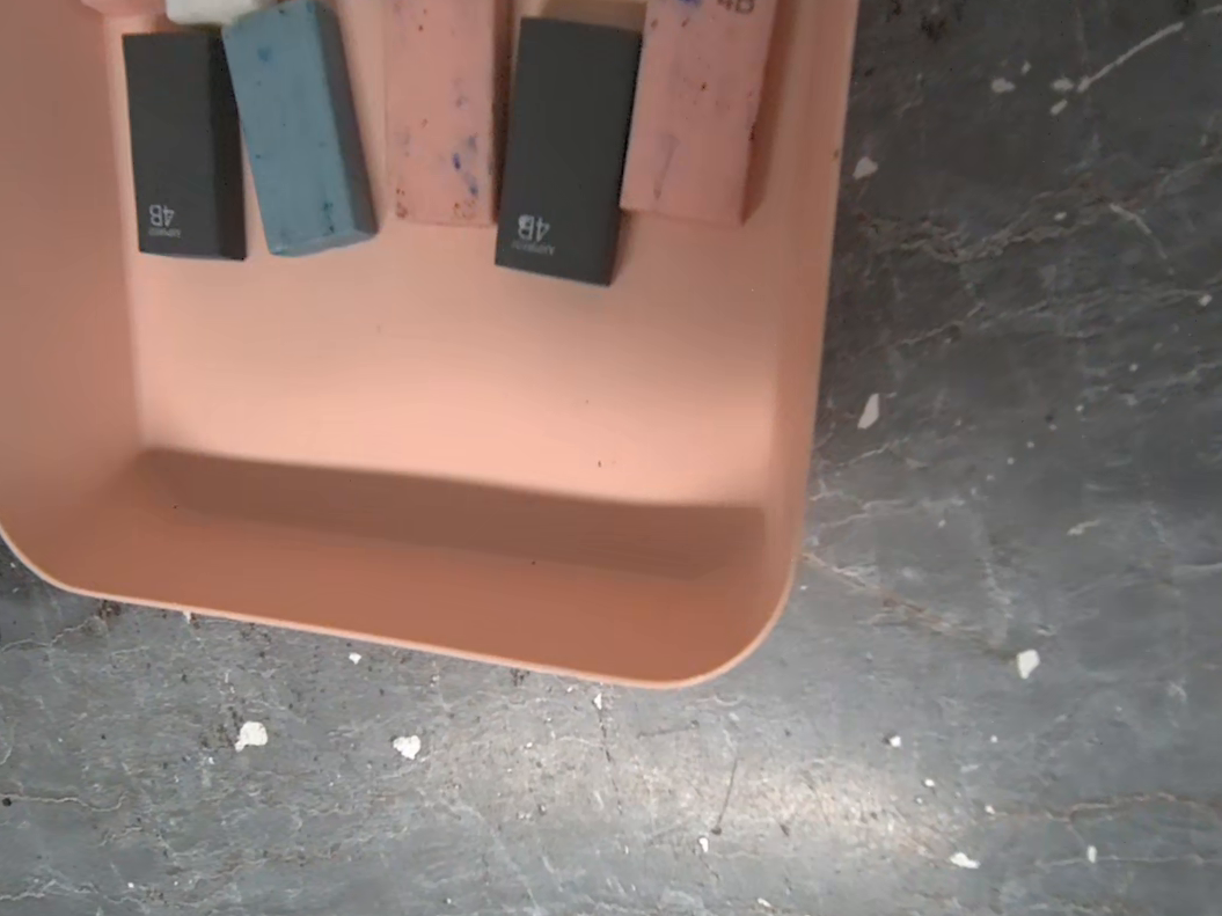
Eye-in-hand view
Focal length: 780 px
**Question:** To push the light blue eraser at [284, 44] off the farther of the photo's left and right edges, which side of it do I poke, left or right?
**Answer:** left

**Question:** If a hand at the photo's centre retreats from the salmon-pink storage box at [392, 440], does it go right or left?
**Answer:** right

